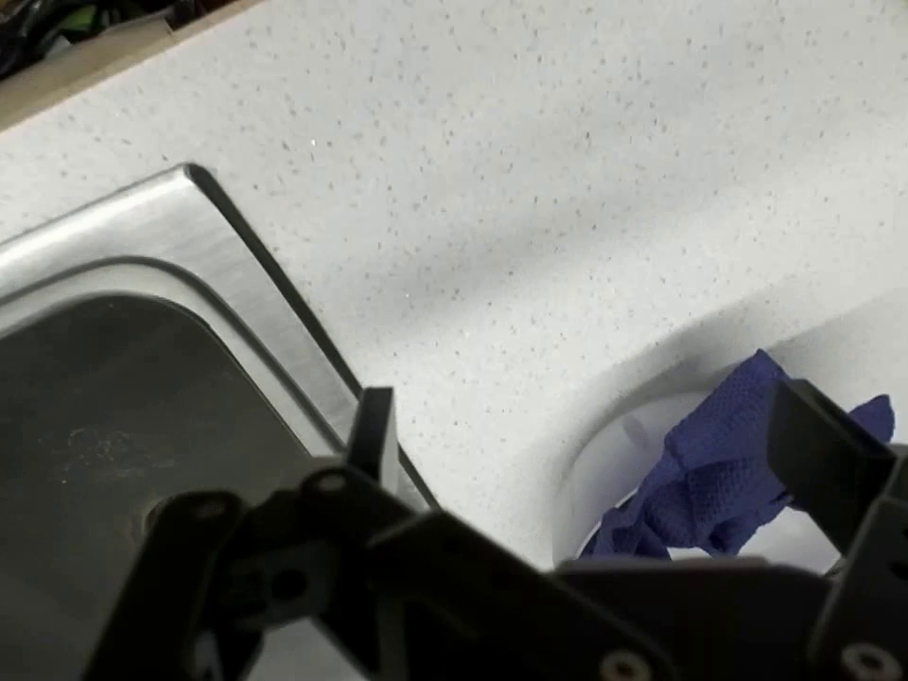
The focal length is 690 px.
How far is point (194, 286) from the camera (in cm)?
36.1
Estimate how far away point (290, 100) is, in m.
0.314
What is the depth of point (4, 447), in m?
0.406
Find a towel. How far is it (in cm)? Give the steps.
Location: (715, 464)
Edge pixels: (664, 443), (752, 534)
Size in the image = √((752 − 664)² + (534 − 443)²) = 127 px
Physical size ≈ 7.4 cm
Distance from the camera = focal length × physical size ÷ size in the image = 690 × 7.4 ÷ 127 = 40.2 cm
